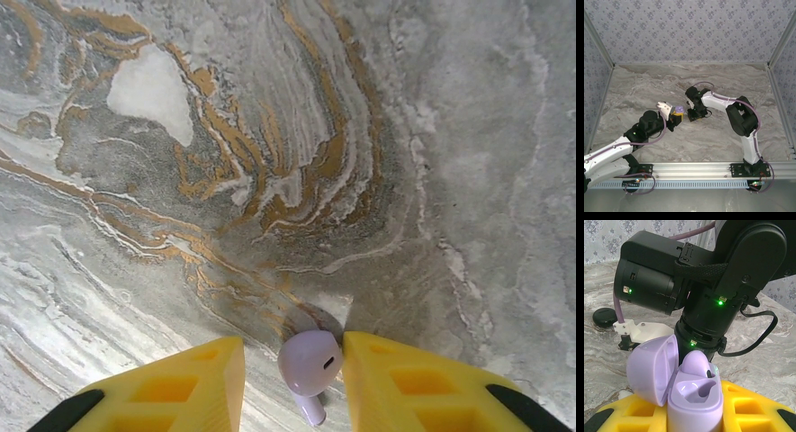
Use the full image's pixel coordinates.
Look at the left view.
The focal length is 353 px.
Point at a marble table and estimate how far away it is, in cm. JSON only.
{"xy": [271, 135], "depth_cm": 7.6}
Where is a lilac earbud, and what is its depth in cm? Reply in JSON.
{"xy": [308, 362], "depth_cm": 8.6}
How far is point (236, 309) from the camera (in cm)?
9.5
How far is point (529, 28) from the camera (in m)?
0.060
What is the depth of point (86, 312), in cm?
10.7
